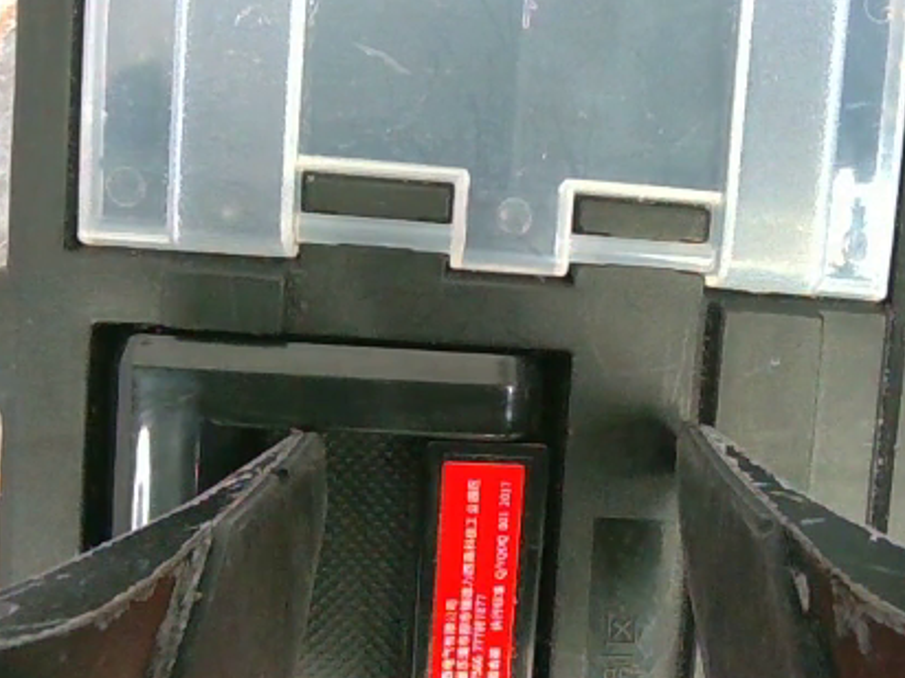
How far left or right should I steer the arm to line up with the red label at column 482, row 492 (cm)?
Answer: About 0.3 cm left.
